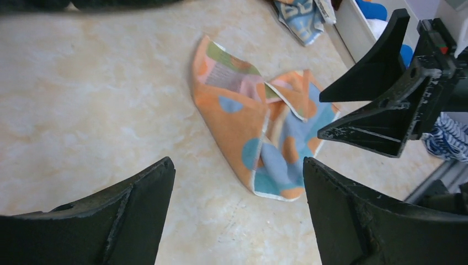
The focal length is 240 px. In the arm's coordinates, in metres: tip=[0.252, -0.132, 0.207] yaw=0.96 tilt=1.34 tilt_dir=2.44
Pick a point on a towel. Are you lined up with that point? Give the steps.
Towel: at (265, 117)
Spot straight below the gripper: (184, 207)
Offset right in the picture ≈ 0.101 m
Offset up in the picture ≈ 0.131 m
Picture right, in the arm's axes = (cos(yaw), sin(yaw)) = (cos(0.96), sin(0.96)) = (0.574, 0.819)
Picture up, in the arm's axes = (-sin(yaw), cos(yaw)) = (-0.819, 0.574)
Move = offset right · picture right + offset up · picture up = 0.101 · (0.574, 0.819) + 0.131 · (-0.819, 0.574) = (-0.049, 0.158) m
Goal = tip + move = (0.252, -0.132) + (-0.049, 0.158) = (0.203, 0.026) m
Length of the move = √((-0.049)² + 0.158²) = 0.165 m
Lined up (within 0.02 m)? 0.165 ≥ 0.02, so no
